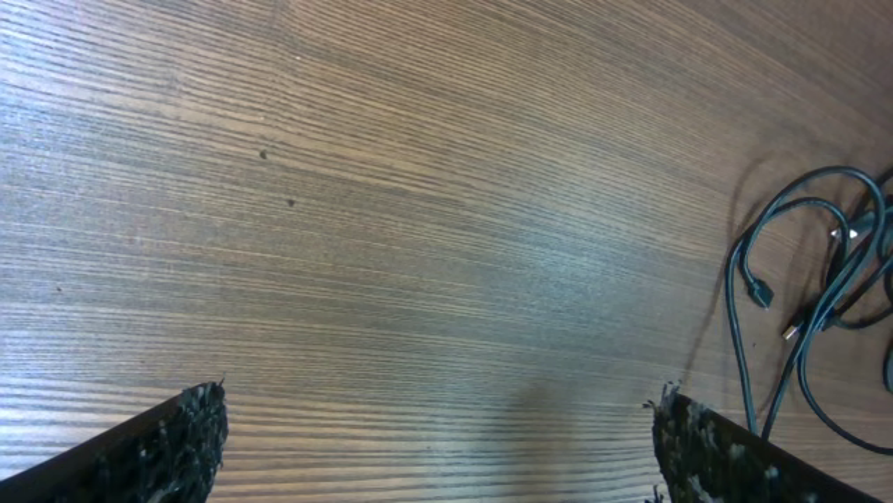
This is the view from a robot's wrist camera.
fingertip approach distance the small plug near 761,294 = 23.9 cm
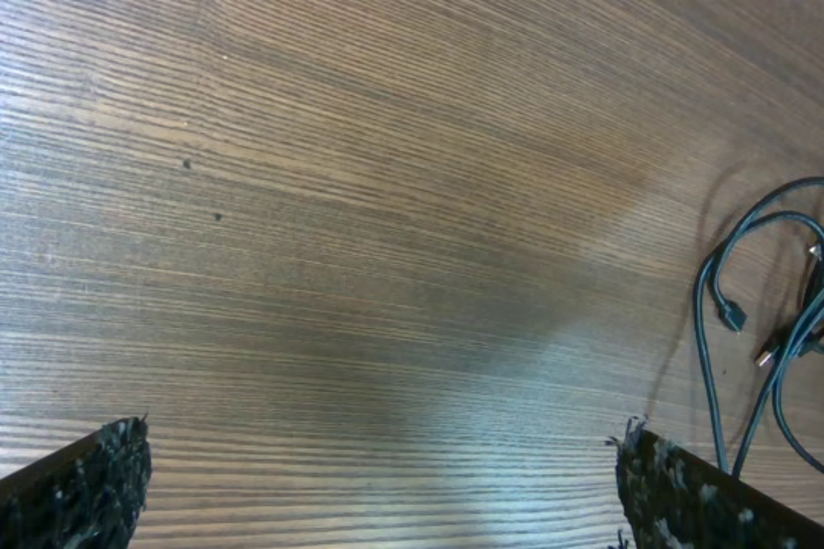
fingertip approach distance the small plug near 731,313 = 24.0 cm
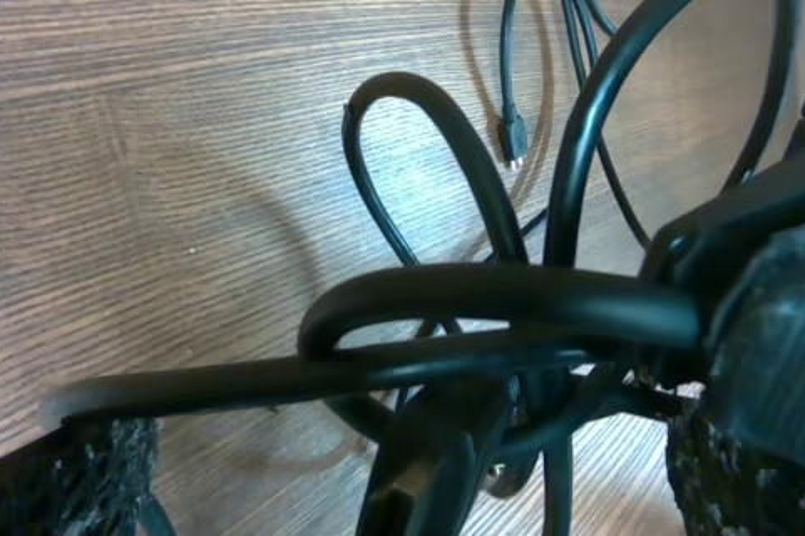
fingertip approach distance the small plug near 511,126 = 21.6 cm
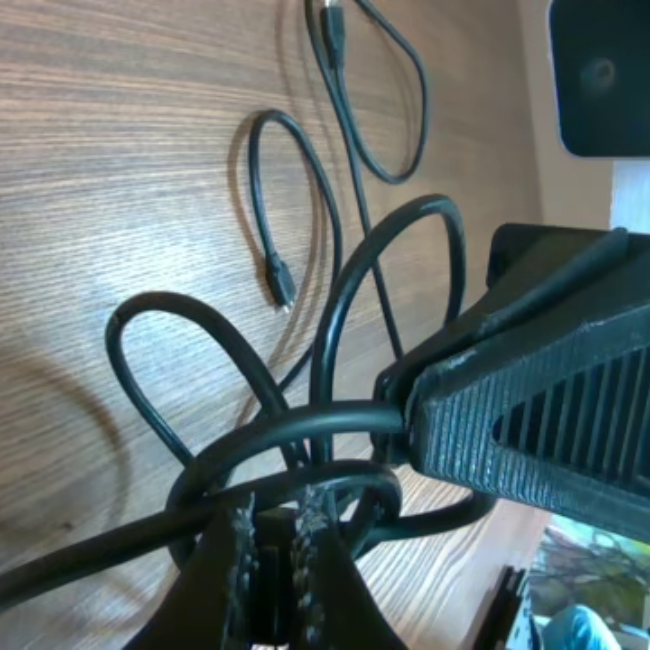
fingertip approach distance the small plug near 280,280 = 23.1 cm
